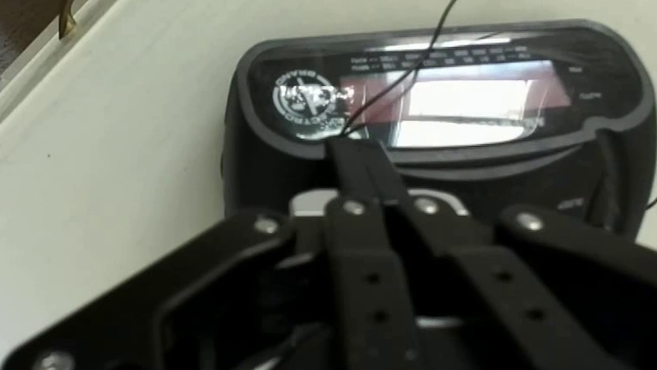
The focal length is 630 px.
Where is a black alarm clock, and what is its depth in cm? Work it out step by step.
Position in the image: (517, 121)
Edges: (227, 106), (656, 131)
Apparent size = sqrt((656 - 227)^2 + (131 - 106)^2) = 430 px
Actual size: about 13.3 cm
Depth = focal length * actual size / apparent size = 630 * 13.3 / 430 = 19.5 cm
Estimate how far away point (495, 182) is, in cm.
18.1
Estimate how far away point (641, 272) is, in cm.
10.5
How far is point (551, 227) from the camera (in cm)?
11.8
